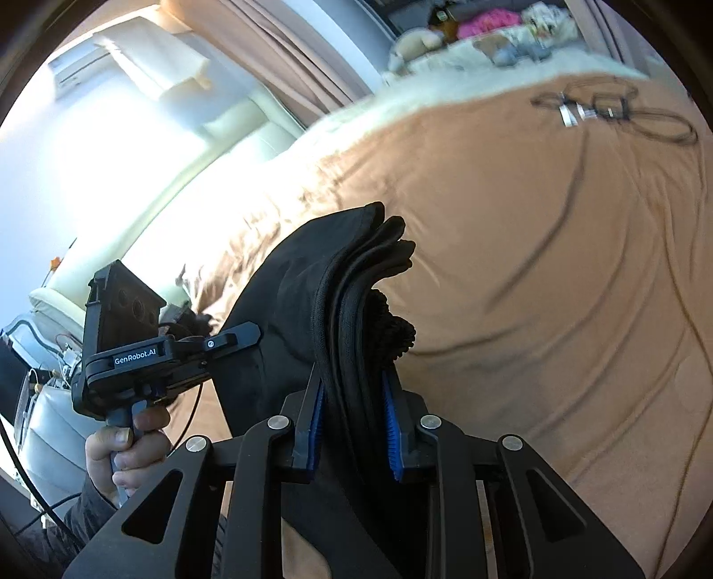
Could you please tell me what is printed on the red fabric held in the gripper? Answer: The fabric held in the gripper is actually black, and no print is visible on it.
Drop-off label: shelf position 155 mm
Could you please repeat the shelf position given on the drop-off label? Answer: The shelf position given is 155 mm.
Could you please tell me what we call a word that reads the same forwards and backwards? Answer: A palindrome
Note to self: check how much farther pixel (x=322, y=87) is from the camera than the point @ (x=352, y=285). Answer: 117 cm
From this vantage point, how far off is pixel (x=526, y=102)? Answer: 37 cm
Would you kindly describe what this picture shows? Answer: A wide-angle view shows a gripper holding folded black fabric over a bed with a tan cover, while a hand on the left holds another gripper device that is also grasping the fabric.
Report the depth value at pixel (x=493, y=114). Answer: 41 cm
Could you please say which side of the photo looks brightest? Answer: The upper left side
